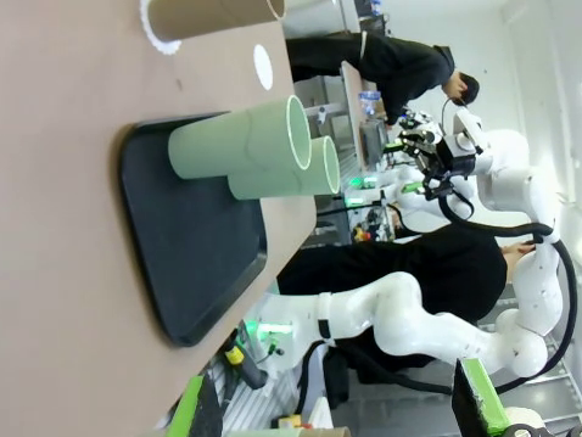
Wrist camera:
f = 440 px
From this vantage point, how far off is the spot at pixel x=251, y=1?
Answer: About 45.6 centimeters.
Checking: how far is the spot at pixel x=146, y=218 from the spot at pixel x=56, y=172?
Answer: Around 13.5 centimeters, point to point.
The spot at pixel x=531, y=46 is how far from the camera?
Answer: 385.9 centimeters from the camera.
